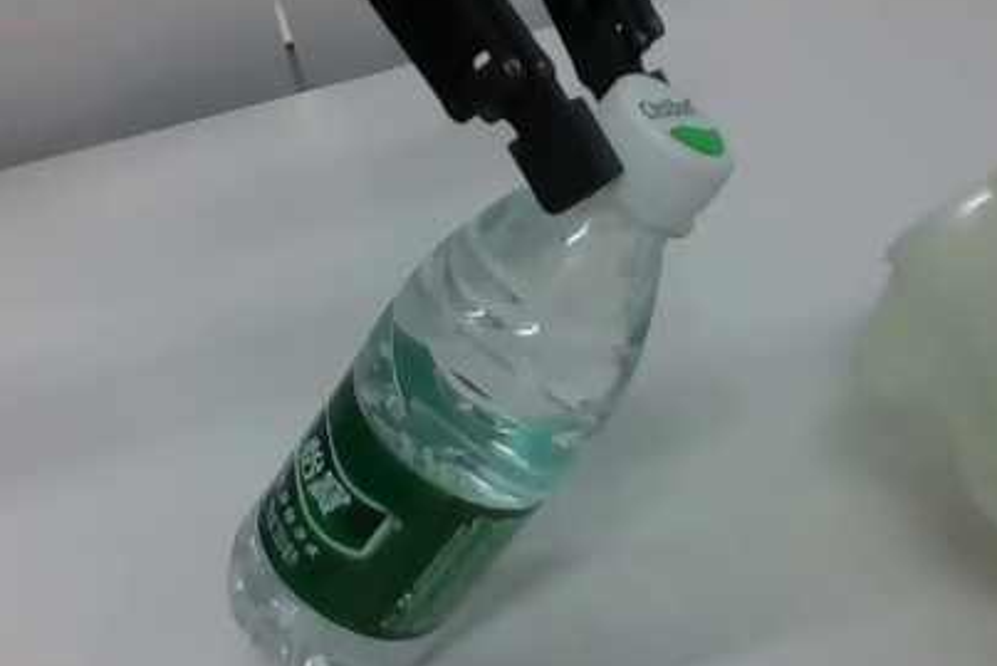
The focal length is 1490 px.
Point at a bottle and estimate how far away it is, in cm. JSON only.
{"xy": [498, 357], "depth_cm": 33.4}
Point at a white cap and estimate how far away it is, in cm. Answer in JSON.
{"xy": [676, 157], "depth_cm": 32.5}
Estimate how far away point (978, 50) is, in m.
0.711
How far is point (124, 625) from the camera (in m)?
0.452
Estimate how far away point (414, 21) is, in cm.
30.8
